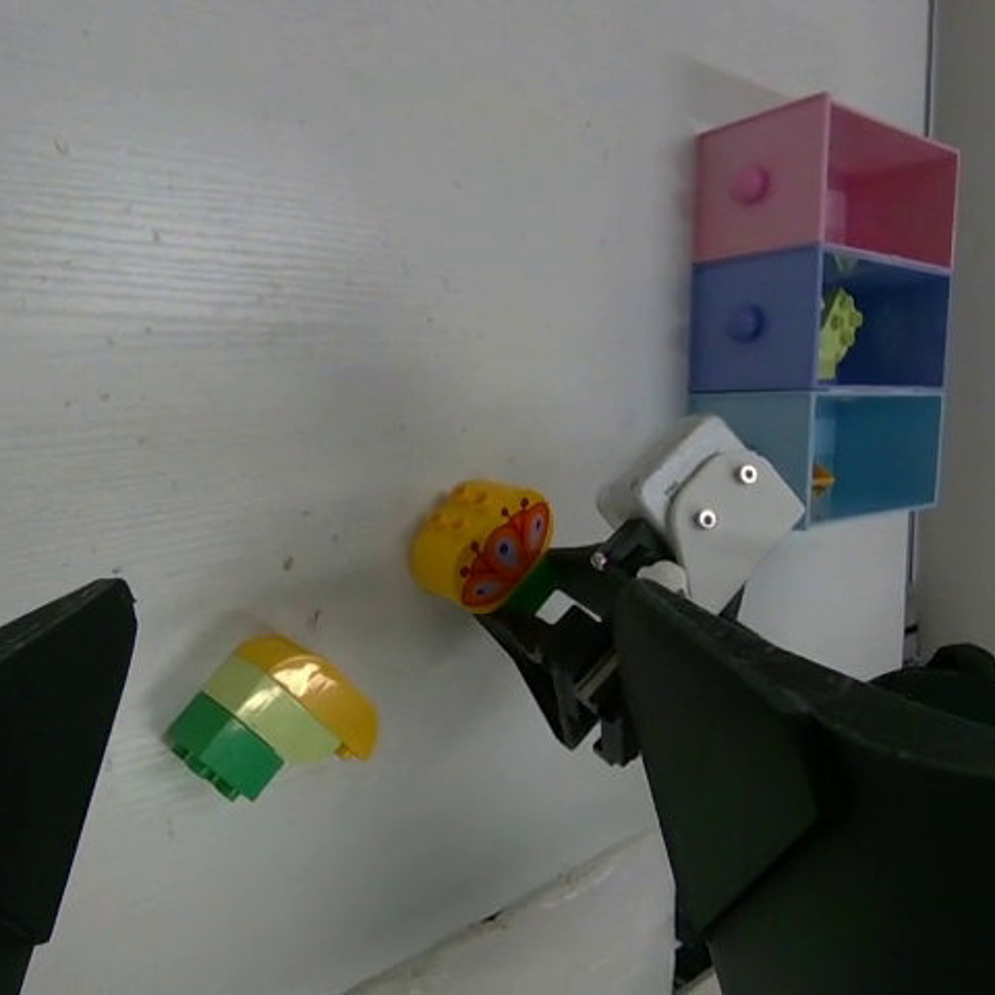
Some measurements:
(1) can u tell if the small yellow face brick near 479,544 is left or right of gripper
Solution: Right.
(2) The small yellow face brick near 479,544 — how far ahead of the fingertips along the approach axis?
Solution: 12.4 cm.
